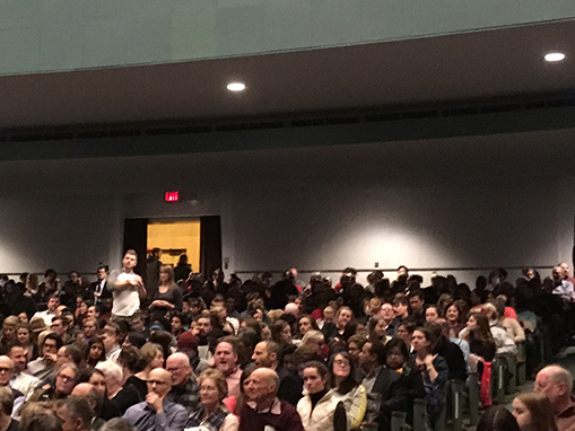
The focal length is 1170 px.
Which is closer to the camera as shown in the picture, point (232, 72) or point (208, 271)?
point (232, 72)

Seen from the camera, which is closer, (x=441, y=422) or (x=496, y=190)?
(x=441, y=422)

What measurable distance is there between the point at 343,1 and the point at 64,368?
530 centimetres

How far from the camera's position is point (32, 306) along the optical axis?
1462 centimetres

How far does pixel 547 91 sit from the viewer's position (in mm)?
13613

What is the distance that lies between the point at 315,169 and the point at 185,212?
3.16 meters

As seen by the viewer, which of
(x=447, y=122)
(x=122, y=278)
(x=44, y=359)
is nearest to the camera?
(x=44, y=359)

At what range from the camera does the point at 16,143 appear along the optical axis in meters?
15.5

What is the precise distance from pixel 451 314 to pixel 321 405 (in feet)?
12.3

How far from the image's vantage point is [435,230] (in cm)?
1780

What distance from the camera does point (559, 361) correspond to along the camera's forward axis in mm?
13388

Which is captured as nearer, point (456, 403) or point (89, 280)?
point (456, 403)

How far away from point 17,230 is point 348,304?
319 inches

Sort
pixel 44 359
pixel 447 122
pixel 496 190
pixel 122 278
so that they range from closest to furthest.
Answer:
1. pixel 44 359
2. pixel 122 278
3. pixel 447 122
4. pixel 496 190

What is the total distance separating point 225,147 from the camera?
49.2 ft

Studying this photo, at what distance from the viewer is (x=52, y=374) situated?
8.50 m

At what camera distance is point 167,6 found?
38.9ft

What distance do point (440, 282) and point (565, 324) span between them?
4.73ft

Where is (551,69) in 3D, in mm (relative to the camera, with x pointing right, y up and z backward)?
(2686, 1521, -12516)

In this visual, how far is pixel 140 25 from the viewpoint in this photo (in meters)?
11.9

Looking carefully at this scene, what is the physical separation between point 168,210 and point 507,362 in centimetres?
890

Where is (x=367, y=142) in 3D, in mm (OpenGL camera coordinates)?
(950, 889, -14415)

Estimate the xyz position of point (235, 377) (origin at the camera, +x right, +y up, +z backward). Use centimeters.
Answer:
(-34, -104, -762)
